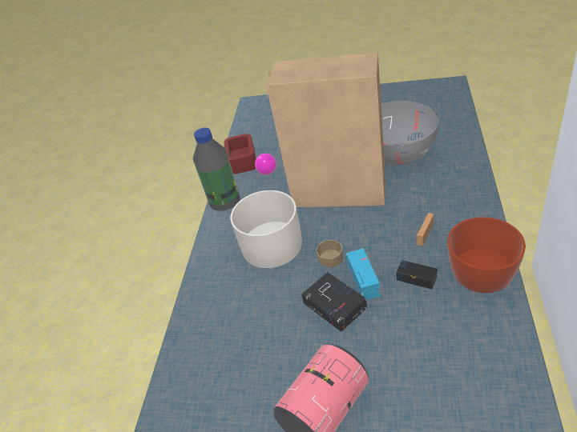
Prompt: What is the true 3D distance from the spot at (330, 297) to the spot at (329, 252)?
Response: 114 mm.

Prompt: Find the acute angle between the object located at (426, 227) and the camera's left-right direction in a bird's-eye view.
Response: 61°.

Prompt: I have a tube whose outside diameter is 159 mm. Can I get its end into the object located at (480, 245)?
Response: No.

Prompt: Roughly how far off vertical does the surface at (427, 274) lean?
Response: 90°.

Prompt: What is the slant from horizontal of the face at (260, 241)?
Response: 90°.

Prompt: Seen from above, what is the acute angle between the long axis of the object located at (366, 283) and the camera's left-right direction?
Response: 77°.

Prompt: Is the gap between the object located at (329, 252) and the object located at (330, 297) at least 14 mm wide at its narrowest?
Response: Yes.

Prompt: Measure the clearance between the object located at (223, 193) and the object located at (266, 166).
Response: 56 mm.

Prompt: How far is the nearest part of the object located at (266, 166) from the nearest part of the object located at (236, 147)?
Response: 11 mm.

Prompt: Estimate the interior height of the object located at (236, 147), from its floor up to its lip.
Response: 28 mm.

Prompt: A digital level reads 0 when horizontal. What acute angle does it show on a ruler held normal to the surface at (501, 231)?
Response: 6°.

